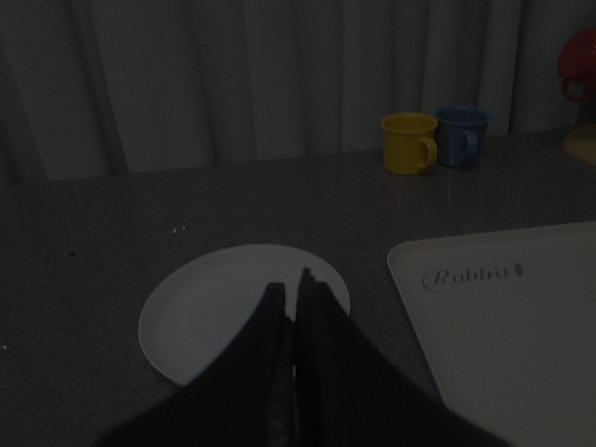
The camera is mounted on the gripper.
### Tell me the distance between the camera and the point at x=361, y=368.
About 3.1 inches.

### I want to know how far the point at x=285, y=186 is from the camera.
About 26.3 inches.

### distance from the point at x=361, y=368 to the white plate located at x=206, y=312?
About 15.7 inches.

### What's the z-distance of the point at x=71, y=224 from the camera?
About 24.4 inches.

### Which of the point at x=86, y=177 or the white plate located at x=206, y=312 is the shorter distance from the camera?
The white plate located at x=206, y=312.

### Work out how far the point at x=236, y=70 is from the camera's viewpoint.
About 26.7 inches.

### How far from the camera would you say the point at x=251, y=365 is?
About 3.2 inches.

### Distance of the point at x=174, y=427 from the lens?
About 2.4 inches.

